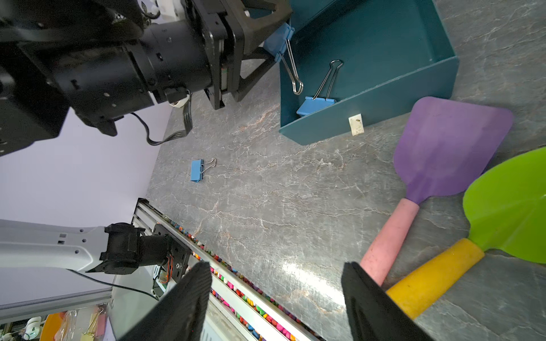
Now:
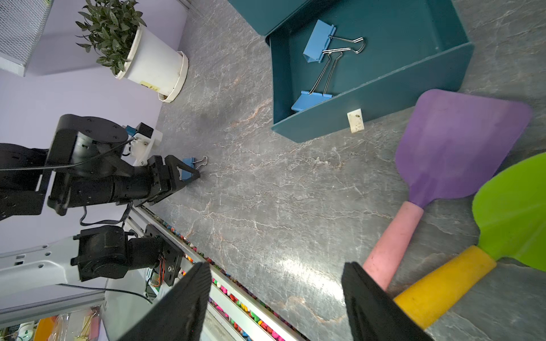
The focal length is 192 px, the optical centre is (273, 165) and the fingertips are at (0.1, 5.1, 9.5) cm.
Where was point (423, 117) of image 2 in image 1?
[418, 122]
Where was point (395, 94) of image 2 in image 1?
[393, 100]
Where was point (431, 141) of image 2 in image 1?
[426, 144]
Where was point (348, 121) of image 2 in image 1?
[349, 125]
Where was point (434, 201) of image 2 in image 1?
[429, 199]
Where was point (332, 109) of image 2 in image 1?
[335, 114]
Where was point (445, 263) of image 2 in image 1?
[438, 254]
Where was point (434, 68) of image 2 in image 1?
[426, 77]
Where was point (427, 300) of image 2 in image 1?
[421, 286]
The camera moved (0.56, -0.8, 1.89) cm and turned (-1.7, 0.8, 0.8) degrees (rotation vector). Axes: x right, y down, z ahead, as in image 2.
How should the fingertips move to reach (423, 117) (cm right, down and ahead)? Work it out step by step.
Match in image 1: (418, 122)
Lens distortion: small
Corrected for the turn = (418, 122) rotated by (1.7, -0.8, -0.8) degrees = (414, 114)
Parallax in x = 414 - 423 = -9 px, too small to triangulate
Estimated depth ~ 18.5 cm
Right of the camera ~ 14.4 cm
Down from the camera ~ -4.3 cm
From the fingertips = (right, down, depth) - fingertips = (14.4, -4.3, 18.5) - (0.1, 5.1, 9.5) = (14.3, -9.4, 9.0) cm
If I closed now, would that point be between the fingertips? no
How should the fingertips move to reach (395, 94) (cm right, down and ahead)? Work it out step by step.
Match in image 1: (393, 100)
Lens distortion: small
Corrected for the turn = (393, 100) rotated by (1.7, -0.8, -0.8) degrees = (390, 93)
Parallax in x = 390 - 395 = -5 px, too small to triangulate
Estimated depth ~ 18.6 cm
Right of the camera ~ 11.8 cm
Down from the camera ~ -6.5 cm
From the fingertips = (right, down, depth) - fingertips = (11.8, -6.5, 18.6) - (0.1, 5.1, 9.5) = (11.7, -11.6, 9.1) cm
If I closed now, would that point be between the fingertips? no
